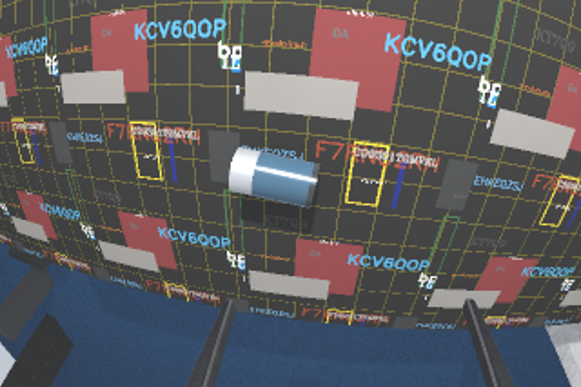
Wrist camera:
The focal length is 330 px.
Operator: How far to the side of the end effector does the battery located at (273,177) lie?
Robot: 5.1 centimetres left
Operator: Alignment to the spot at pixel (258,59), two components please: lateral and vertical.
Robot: 6.2 centimetres left, then 7.7 centimetres up
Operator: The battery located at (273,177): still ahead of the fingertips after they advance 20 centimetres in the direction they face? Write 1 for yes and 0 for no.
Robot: 0
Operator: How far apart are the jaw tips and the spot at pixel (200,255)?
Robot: 22.6 centimetres
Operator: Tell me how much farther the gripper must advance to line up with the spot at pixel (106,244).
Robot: 14.3 centimetres
